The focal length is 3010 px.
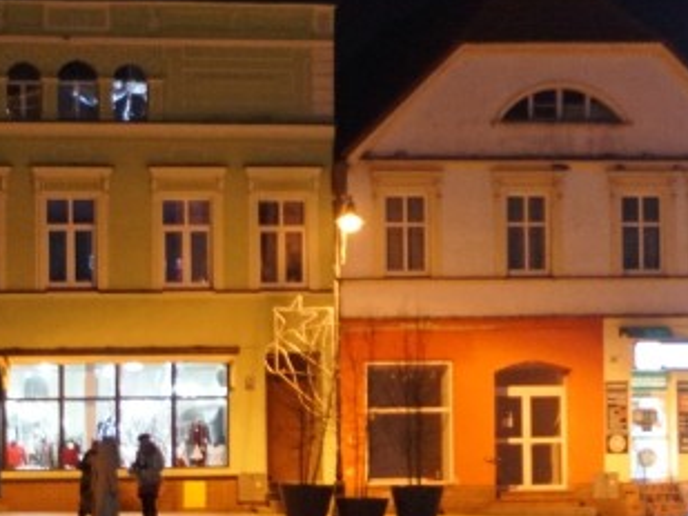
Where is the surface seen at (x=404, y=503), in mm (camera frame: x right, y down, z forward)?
(911, 3721, 45660)

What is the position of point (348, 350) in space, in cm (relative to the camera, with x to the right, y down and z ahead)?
(9, 189, 6190)

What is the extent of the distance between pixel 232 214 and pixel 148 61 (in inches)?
142

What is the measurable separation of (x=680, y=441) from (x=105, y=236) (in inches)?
497

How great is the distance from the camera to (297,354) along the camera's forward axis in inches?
2408

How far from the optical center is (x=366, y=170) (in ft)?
205

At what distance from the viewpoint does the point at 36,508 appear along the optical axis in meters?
60.5

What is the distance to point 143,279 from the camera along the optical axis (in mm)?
61958

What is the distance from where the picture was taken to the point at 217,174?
62.1 metres

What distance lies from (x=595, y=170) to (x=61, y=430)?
12332 mm

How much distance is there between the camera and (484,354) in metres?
62.7

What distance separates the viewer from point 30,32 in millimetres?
61379

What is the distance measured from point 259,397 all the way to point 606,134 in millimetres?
9114

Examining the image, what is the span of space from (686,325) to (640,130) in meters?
4.26

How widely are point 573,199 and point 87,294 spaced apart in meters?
10.3

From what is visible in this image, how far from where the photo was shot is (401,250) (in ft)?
206

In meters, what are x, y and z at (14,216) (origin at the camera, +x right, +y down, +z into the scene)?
(-6.69, -0.84, 61.61)

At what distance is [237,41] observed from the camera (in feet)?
204
